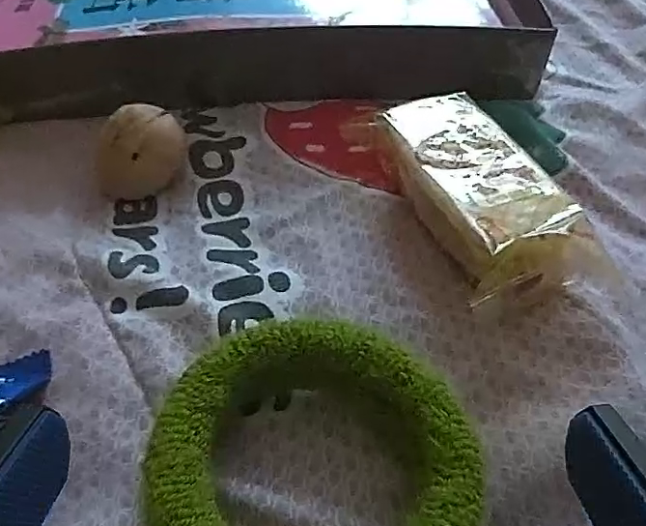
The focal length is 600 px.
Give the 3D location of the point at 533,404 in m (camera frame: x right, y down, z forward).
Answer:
(0.052, 0.035, 0.138)

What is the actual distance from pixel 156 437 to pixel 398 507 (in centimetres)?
5.4

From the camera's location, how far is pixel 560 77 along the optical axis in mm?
240

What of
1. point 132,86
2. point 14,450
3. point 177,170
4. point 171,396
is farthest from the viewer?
point 132,86

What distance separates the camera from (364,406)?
137 millimetres

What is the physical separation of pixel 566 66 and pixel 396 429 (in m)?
0.20

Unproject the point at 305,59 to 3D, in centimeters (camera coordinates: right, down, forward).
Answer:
(-0.7, -7.6, 21.6)

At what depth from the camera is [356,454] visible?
0.13m

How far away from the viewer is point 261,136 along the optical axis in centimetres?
21.1

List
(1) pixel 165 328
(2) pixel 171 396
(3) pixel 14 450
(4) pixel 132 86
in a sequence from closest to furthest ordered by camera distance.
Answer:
(3) pixel 14 450
(2) pixel 171 396
(1) pixel 165 328
(4) pixel 132 86

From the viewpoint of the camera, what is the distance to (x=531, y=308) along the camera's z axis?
155mm

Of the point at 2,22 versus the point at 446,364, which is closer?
the point at 446,364

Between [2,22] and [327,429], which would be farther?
[2,22]

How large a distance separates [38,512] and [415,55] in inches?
7.76

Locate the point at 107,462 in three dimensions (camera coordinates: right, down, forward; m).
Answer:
(-0.051, 0.047, 0.129)

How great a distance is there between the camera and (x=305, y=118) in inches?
8.57

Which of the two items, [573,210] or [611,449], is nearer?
[611,449]

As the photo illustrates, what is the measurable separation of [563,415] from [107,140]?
163mm

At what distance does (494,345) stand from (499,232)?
3.0 centimetres

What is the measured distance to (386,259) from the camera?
168 millimetres

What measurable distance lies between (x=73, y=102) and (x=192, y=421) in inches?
6.13

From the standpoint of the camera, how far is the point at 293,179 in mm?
194

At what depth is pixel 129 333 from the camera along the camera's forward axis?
15.2 cm
